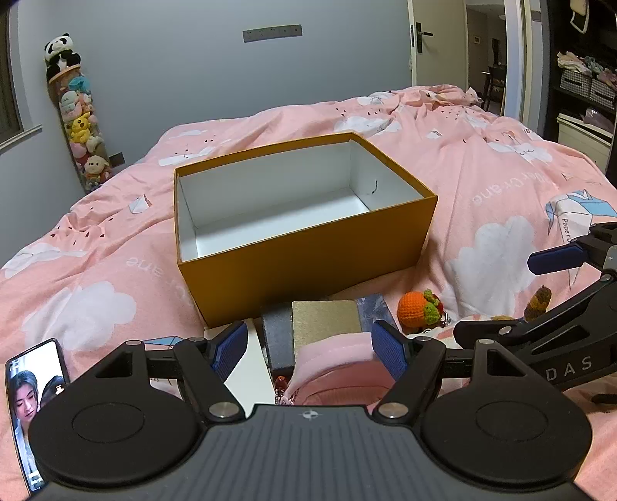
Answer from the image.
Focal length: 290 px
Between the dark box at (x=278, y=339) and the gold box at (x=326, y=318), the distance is 6 cm.
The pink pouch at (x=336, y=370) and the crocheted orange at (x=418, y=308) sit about 16 cm from each other.
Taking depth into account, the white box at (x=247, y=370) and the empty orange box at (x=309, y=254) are 13 cm apart.
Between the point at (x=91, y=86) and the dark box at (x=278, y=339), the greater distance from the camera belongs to the point at (x=91, y=86).
